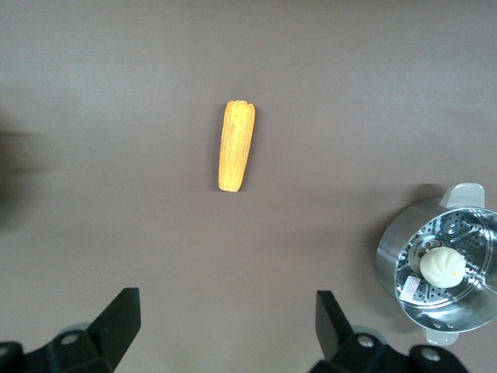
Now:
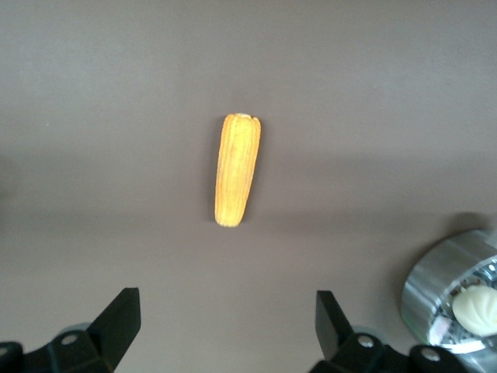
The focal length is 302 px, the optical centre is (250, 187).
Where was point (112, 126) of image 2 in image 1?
[137, 111]
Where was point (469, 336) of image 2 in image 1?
[436, 294]
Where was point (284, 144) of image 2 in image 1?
[274, 126]
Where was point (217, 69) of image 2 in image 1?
[220, 67]
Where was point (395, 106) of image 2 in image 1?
[362, 96]
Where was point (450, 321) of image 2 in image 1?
[418, 280]
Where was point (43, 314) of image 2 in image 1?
[73, 272]
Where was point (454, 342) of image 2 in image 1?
[424, 299]
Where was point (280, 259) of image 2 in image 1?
[273, 224]
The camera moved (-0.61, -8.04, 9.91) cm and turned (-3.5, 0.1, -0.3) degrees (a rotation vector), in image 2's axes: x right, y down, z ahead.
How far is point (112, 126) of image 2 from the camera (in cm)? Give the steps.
Same point in image 1: (137, 111)
Lens distortion: small
With the camera's turn undone = (137, 111) rotated by (3.5, -0.1, 0.3) degrees = (135, 90)
Parallax in y = 90 - 126 = -36 px
Pixels from centre = 90 - 187 = -97 px
Depth = (focal length * move down - pixels from centre * move ahead) / parallax = (302 * (-8.04) - (-97) * 9.91) / (-36) = (-2428.08 - (-961.27)) / (-36) = -1466.81 / (-36) = 40.7 cm
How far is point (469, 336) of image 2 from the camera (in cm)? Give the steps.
Same point in image 1: (436, 294)
Lens distortion: small
With the camera's turn undone = (436, 294) rotated by (3.5, -0.1, 0.3) degrees = (431, 274)
Parallax in y = 274 - 336 = -62 px
Pixels from centre = 274 - 187 = 87 px
Depth = (focal length * move down - pixels from centre * move ahead) / parallax = (302 * (-8.04) - 87 * 9.91) / (-62) = (-2428.08 - 862.17) / (-62) = -3290.25 / (-62) = 53.1 cm
